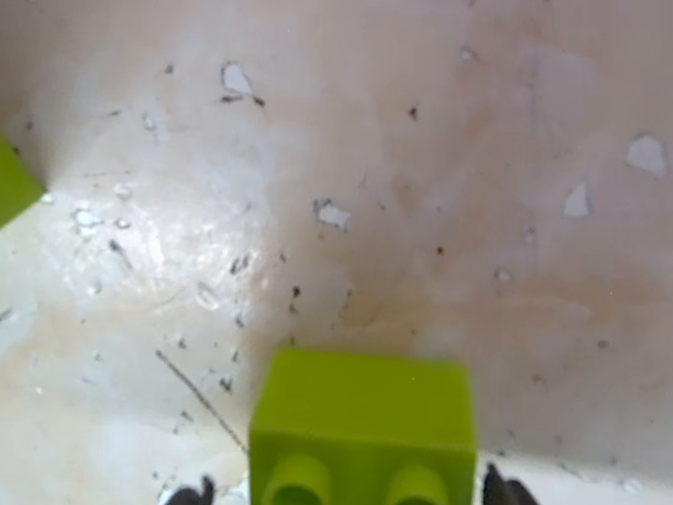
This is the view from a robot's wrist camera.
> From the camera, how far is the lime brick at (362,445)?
0.090 m
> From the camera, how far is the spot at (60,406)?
0.121 m
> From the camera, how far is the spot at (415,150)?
0.094 m
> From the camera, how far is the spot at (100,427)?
0.122 m
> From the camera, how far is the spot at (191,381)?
0.115 m
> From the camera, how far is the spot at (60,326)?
0.114 m
